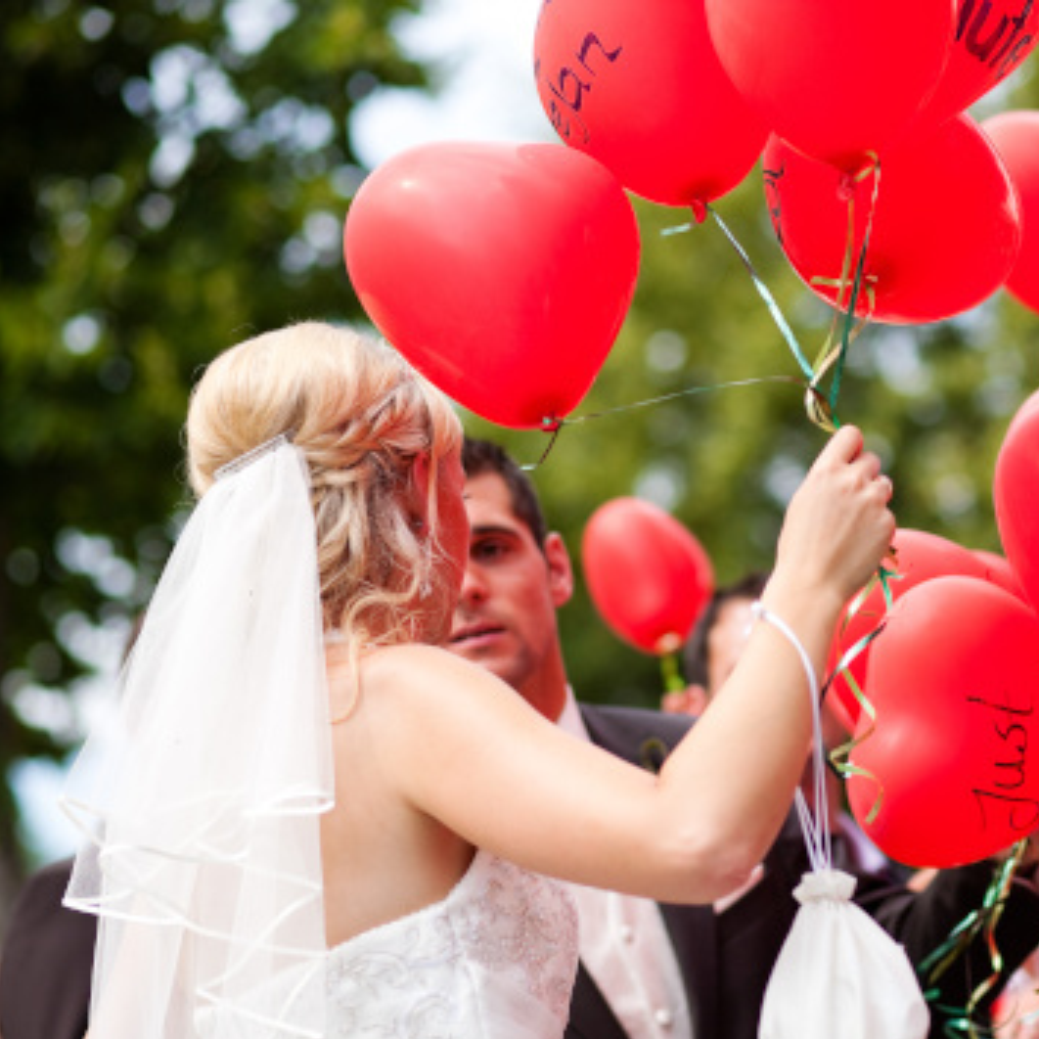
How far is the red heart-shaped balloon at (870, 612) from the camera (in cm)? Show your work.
Edges: (967, 548), (826, 705)
Real size: about 34.2 cm
Size in pixels = sqrt((967 - 826)^2 + (705 - 548)^2) = 211 px
Focal length: about 1830 px
Depth = focal length * real size / size in pixels = 1830 * 34.2 / 211 = 296.6 cm
